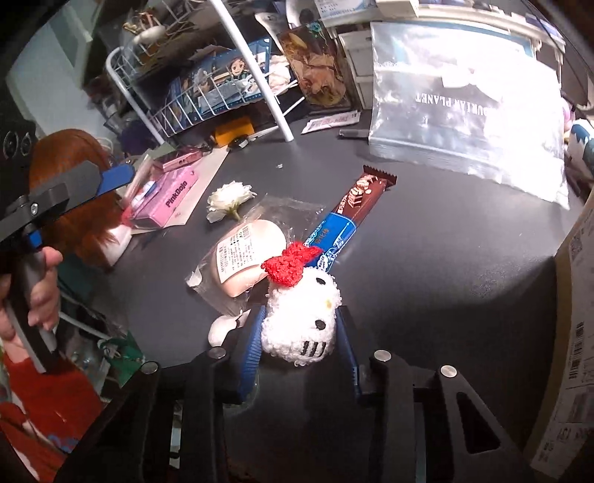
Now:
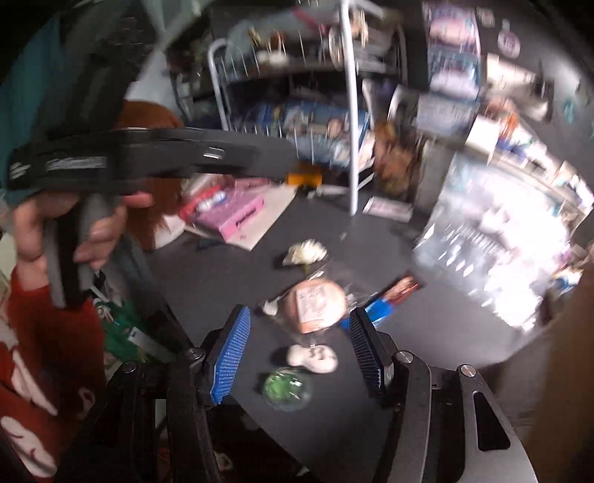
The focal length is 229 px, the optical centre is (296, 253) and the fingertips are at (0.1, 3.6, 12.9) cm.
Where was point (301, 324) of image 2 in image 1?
[224, 284]
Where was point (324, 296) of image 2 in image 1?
[248, 237]
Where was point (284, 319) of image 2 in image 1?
[213, 286]
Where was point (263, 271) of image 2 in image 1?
[196, 239]
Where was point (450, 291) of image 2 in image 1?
[437, 174]
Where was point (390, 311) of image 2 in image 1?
[353, 225]
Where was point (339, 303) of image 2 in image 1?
[273, 238]
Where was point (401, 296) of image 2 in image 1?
[364, 199]
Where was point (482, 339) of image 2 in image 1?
[510, 227]
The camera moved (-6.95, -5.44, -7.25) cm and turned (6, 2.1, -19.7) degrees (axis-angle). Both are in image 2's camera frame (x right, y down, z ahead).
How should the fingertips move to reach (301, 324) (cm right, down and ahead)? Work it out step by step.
Same point in image 1: (224, 284)
Lens distortion: small
Without the rotation = (224, 284) rotated by (-6, -2.1, 19.7) degrees = (203, 280)
Parallax in x = 203 - 301 = -98 px
Pixels from centre = 203 - 296 = -93 px
Depth = (focal length · move right - pixels from centre · move ahead) / parallax = (229 · (-6.95) - (-93) · (-7.25)) / (-98) = (-1591.55 - 674.25) / (-98) = -2265.8 / (-98) = 23.1 cm
Right of the camera ≈ 0.5 cm
Down from the camera ≈ 7.4 cm
From the fingertips = (right, down, depth) - fingertips = (0.5, 7.4, 23.1) - (0.1, 3.6, 12.9) = (0.4, 3.8, 10.2) cm
Is that point where the fingertips would close? no
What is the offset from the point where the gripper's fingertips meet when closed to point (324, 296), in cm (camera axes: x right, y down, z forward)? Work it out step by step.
Same point in image 1: (248, 237)
Lens distortion: small
Without the rotation = (248, 237) rotated by (-6, -2.1, 19.7) degrees = (244, 244)
Parallax in x = 244 - 324 = -80 px
Pixels from centre = 244 - 296 = -52 px
Depth = (focal length · move right - pixels from centre · move ahead) / parallax = (229 · (-6.95) - (-52) · (-7.25)) / (-80) = (-1591.55 - 377) / (-80) = -1968.55 / (-80) = 24.6 cm
Right of the camera = (x - centre x) · depth / focal length = (324 - 296) · 24.6 / 229 = 3.0 cm
Down from the camera = (y - centre y) · depth / focal length = (296 - 253) · 24.6 / 229 = 4.6 cm
From the fingertips = (right, down, depth) - fingertips = (3.0, 4.6, 24.6) - (0.1, 3.6, 12.9) = (2.9, 1.0, 11.7) cm
Is that point where the fingertips would close? no
